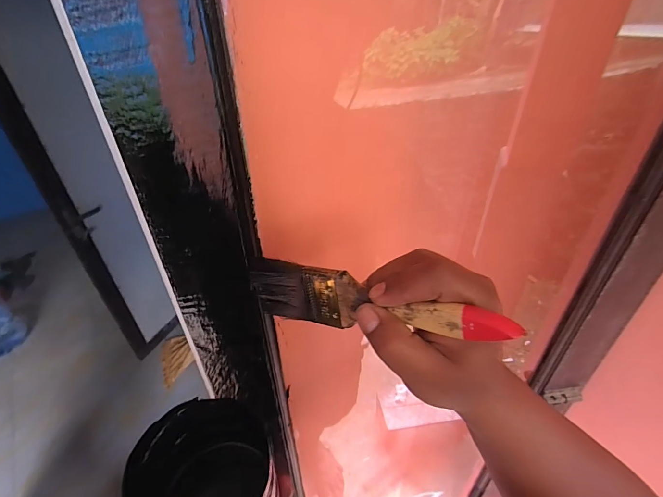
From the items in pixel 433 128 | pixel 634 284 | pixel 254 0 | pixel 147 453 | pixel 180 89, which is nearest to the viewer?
pixel 180 89

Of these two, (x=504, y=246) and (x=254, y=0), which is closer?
(x=254, y=0)

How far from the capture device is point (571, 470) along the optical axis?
26.5cm

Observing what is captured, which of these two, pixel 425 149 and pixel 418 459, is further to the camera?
pixel 425 149

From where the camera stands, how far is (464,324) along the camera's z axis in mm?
192

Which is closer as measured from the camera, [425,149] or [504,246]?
[504,246]

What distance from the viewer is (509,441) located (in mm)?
260

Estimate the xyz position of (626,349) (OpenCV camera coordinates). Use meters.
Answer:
(0.346, 0.118, 0.416)

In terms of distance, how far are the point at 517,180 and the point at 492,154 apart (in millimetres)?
723

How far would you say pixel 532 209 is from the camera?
1202 millimetres

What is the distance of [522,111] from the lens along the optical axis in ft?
3.879

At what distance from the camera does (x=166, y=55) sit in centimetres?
18.4

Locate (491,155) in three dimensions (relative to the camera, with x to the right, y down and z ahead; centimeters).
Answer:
(86.3, -50.2, 190.7)

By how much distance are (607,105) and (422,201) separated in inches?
64.10

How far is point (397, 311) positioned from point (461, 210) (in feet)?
7.416

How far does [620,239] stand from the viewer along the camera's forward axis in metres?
0.325

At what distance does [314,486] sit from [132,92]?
1343mm

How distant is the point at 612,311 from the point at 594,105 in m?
0.890

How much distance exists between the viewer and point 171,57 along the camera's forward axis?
18.5 centimetres

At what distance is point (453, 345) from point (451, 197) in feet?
7.488

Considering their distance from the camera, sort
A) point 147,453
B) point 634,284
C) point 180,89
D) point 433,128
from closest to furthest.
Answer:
point 180,89 → point 147,453 → point 634,284 → point 433,128

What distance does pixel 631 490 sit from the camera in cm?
26.9

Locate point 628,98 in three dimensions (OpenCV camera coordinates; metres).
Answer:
(0.748, -0.377, 0.887)
